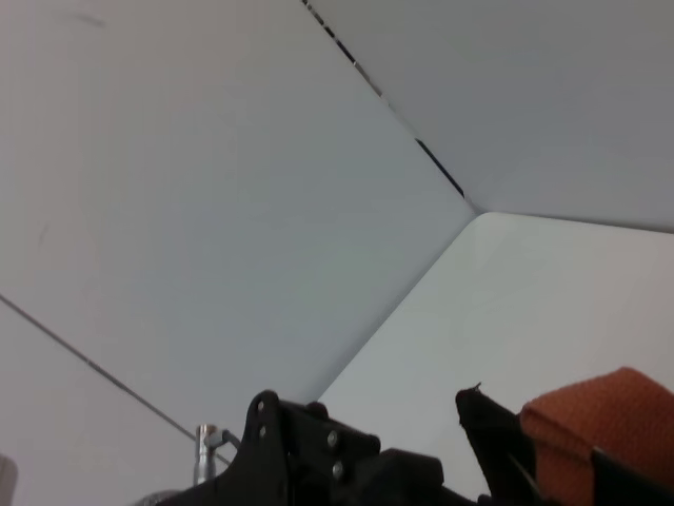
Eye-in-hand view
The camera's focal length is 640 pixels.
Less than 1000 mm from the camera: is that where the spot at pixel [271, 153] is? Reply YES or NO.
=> YES.
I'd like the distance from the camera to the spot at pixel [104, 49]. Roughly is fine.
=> 589 mm.
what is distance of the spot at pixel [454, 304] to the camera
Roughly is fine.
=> 659 mm.
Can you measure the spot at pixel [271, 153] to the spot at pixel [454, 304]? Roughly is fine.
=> 248 mm.
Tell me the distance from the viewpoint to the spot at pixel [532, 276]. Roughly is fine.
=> 602 mm.
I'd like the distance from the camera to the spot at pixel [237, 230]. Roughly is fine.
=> 674 mm.
